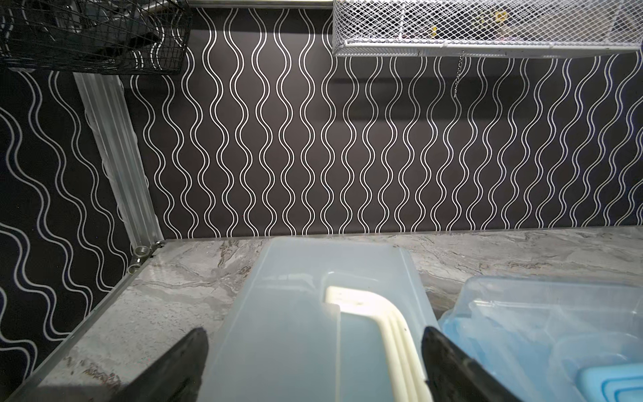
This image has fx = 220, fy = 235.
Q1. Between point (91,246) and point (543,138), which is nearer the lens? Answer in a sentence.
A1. Between point (91,246) and point (543,138), the nearer to the camera turns out to be point (91,246).

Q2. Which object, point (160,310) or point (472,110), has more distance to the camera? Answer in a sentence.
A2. Of the pair point (160,310) and point (472,110), the one farther out is point (472,110).

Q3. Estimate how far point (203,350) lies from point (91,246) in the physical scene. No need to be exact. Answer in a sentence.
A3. From point (91,246) to point (203,350) it is 0.40 meters.

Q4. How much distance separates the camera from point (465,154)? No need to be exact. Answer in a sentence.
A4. The camera sees point (465,154) at a depth of 0.46 meters.

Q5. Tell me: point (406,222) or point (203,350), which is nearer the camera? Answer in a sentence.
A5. Between point (203,350) and point (406,222), the nearer to the camera turns out to be point (203,350).

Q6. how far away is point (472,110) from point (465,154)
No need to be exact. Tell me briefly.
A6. Straight-line distance, point (465,154) to point (472,110): 0.08 meters.

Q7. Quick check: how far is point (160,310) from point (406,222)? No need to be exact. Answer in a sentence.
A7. Going straight from point (160,310) to point (406,222) covers 0.45 meters.

